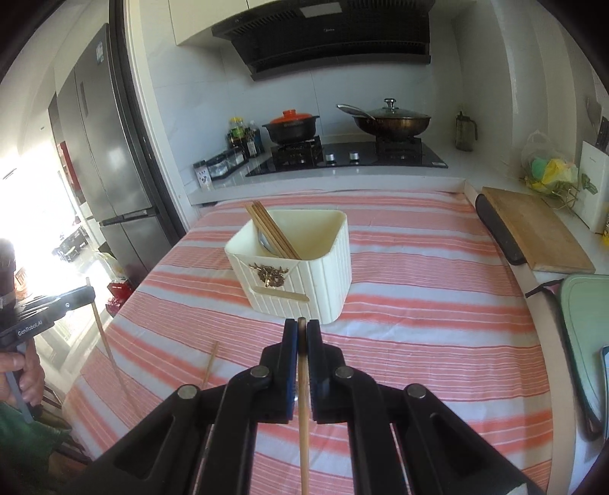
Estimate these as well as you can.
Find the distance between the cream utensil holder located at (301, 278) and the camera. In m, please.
0.291 m
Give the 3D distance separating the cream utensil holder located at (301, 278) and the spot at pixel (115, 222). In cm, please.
141.3 cm
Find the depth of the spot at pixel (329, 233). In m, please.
0.371 m
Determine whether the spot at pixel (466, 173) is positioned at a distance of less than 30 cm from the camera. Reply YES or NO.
NO
